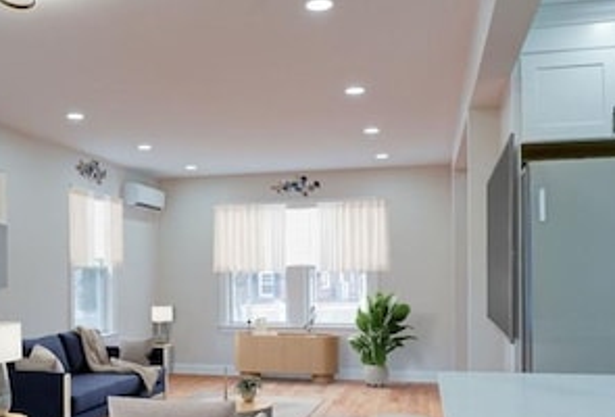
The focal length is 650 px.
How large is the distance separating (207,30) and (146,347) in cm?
423

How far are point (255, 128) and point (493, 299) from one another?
3.00 metres

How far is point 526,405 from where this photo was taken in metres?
2.05

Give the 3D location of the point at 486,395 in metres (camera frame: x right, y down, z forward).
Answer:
(0.60, 0.64, 2.22)

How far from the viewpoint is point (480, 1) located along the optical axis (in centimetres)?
348

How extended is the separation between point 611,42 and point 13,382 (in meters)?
4.84

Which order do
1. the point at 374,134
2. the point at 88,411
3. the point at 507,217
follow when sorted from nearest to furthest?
the point at 507,217 → the point at 88,411 → the point at 374,134

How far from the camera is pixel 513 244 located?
337 centimetres

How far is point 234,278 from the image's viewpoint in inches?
361

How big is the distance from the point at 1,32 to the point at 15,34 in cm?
8

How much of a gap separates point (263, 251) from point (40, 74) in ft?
16.1

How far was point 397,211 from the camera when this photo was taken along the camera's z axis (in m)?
8.78

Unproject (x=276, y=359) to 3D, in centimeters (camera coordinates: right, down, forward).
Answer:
(-42, 196, 823)

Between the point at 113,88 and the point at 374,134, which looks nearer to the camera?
the point at 113,88

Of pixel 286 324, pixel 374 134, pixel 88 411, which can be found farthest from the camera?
pixel 286 324

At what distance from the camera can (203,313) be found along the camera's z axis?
9.11 m

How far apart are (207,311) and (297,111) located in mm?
4280

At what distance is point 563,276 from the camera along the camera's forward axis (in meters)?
3.28

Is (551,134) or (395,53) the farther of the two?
(395,53)

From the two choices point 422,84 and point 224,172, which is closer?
point 422,84

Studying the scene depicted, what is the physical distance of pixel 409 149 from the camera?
7539 mm

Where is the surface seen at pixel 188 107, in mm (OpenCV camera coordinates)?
(-1016, -832, 5522)

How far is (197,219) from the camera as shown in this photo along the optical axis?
928 centimetres
